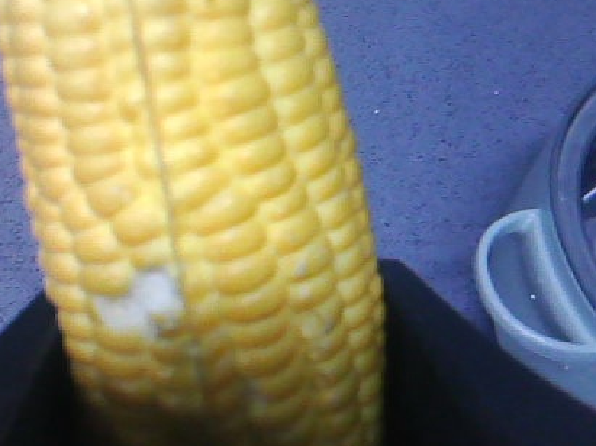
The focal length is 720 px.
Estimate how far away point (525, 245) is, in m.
0.346
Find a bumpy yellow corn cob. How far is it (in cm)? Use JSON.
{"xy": [196, 203], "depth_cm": 8.4}
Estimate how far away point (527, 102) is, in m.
0.537
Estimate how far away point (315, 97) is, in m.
0.092
